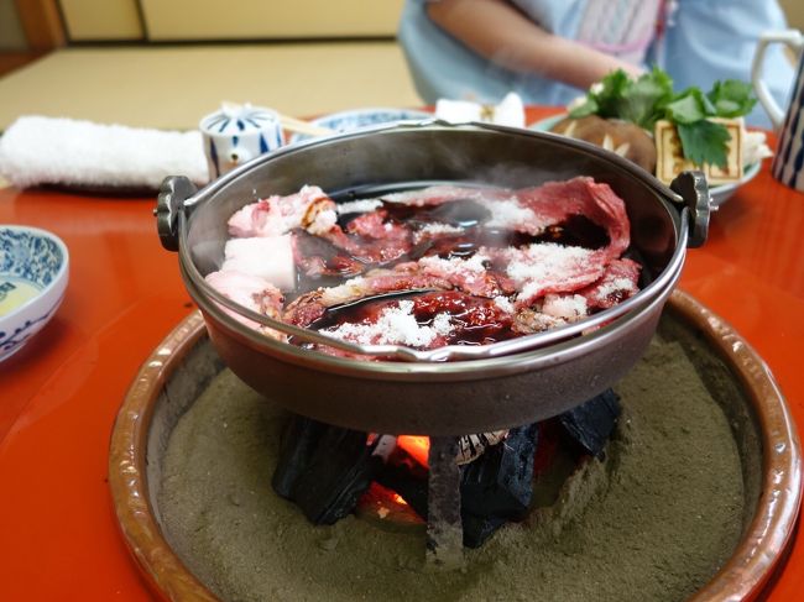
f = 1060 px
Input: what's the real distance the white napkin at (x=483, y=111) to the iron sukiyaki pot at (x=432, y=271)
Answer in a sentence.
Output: distance from the white napkin at (x=483, y=111) to the iron sukiyaki pot at (x=432, y=271) is roughly 30.9 cm
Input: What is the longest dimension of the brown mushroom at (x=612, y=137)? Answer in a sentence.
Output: The longest visible dimension of the brown mushroom at (x=612, y=137) is 7.6 cm.
